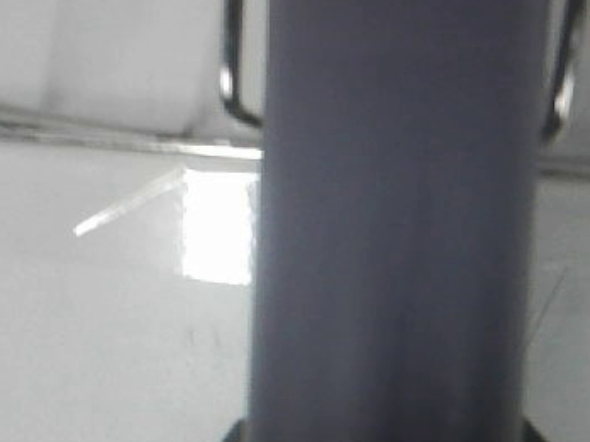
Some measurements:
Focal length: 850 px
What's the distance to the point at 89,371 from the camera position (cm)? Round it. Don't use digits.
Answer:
twenty-two centimetres
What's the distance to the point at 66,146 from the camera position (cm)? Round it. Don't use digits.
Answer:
twenty-one centimetres
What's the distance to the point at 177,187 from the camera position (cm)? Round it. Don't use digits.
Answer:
twenty-one centimetres
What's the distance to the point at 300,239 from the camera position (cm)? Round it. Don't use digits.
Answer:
ten centimetres
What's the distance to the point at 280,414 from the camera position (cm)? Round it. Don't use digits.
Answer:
ten centimetres
